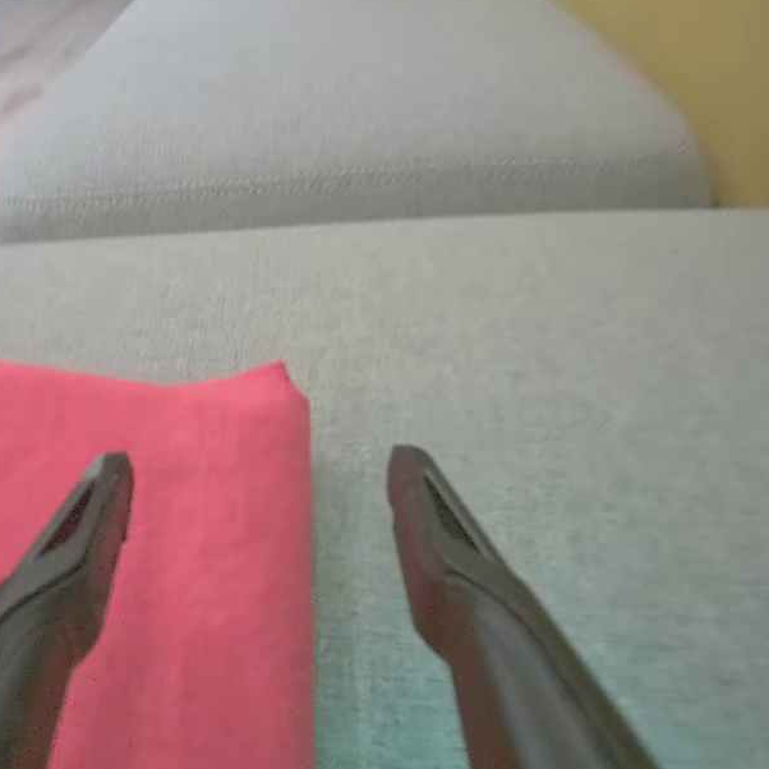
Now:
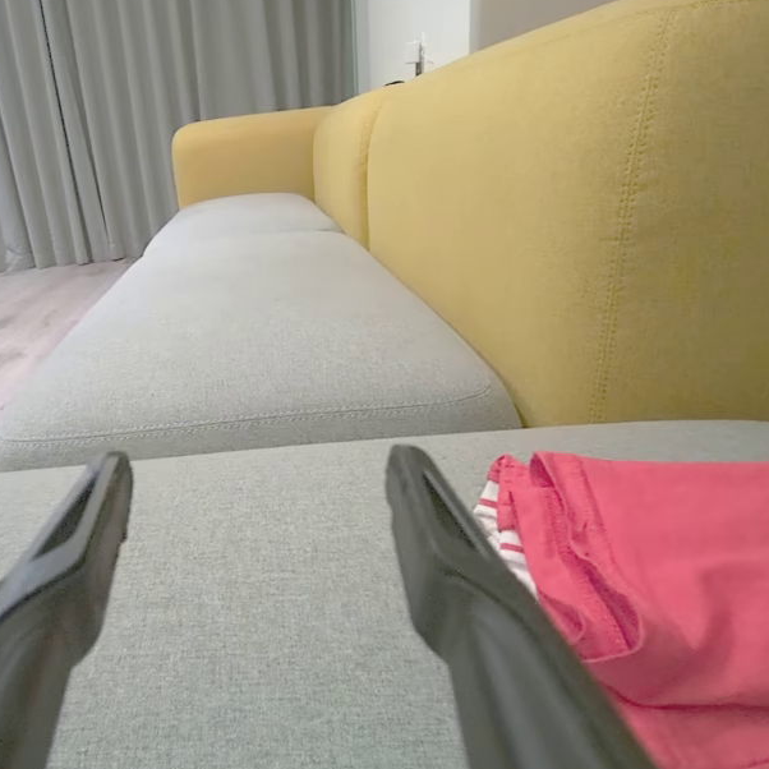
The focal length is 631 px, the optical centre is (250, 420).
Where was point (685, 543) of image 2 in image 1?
out of view
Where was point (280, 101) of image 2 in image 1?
out of view
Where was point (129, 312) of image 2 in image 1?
[165, 21]
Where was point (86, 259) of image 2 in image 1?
out of view
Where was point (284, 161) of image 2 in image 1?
out of view
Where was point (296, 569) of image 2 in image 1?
[468, 452]
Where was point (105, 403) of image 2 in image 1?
[135, 148]
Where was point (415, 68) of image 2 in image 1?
out of view
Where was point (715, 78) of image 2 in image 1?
out of view
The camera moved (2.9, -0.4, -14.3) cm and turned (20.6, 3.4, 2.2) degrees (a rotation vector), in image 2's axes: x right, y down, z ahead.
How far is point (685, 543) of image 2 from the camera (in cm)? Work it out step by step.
Same point in image 1: out of view, so can't triangulate
Estimated depth ~ 21.2 cm
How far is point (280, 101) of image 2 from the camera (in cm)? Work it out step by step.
Same point in image 1: out of view, so can't triangulate
Estimated depth ~ 337.9 cm
